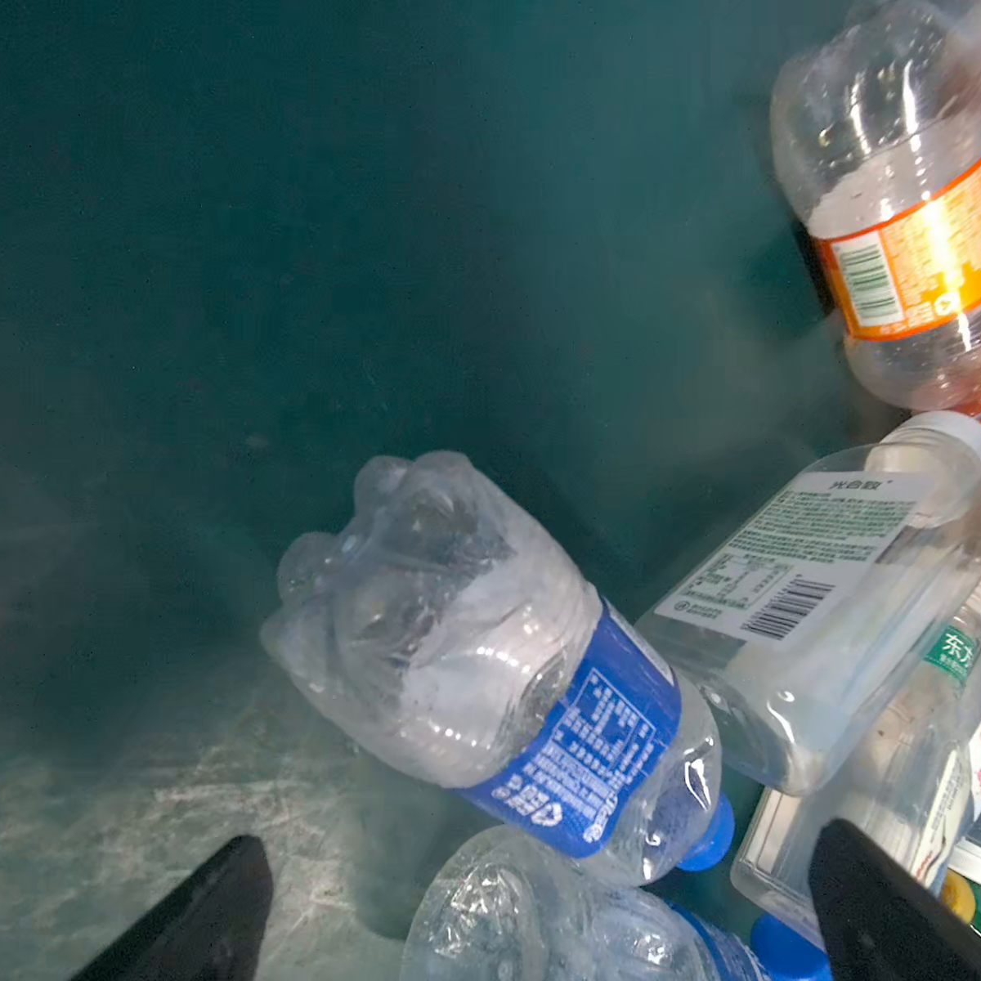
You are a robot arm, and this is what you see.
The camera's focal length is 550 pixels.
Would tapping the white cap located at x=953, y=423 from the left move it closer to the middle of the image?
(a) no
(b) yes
(a)
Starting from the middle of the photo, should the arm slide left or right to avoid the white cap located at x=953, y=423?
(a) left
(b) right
(a)
